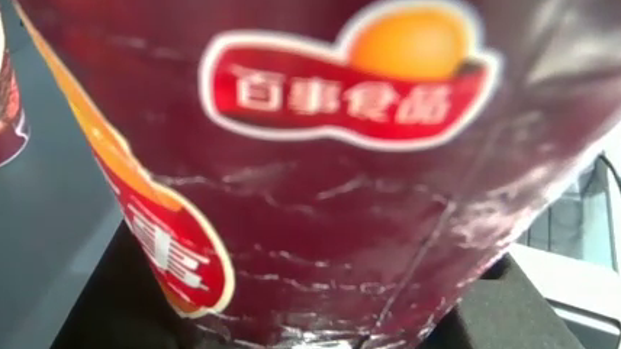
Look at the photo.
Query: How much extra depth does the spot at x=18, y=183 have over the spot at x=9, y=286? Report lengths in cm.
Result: roughly 4.2 cm
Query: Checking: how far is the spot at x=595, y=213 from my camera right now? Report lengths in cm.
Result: roughly 56.0 cm
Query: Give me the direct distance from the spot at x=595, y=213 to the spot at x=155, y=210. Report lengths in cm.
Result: roughly 60.6 cm
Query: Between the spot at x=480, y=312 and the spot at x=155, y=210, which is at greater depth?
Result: the spot at x=480, y=312
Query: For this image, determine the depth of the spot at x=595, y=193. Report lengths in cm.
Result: roughly 57.8 cm
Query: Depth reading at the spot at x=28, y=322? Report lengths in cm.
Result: roughly 23.0 cm
